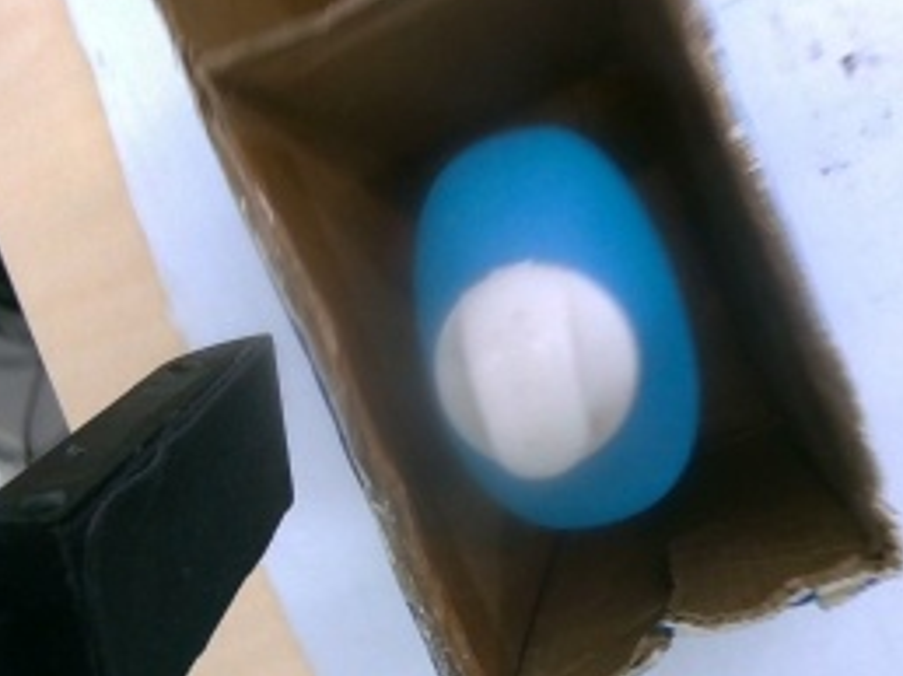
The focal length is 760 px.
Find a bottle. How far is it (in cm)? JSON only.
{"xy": [558, 327], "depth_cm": 12.4}
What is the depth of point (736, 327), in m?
0.29
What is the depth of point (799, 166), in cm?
30.1
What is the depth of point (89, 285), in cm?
36.1
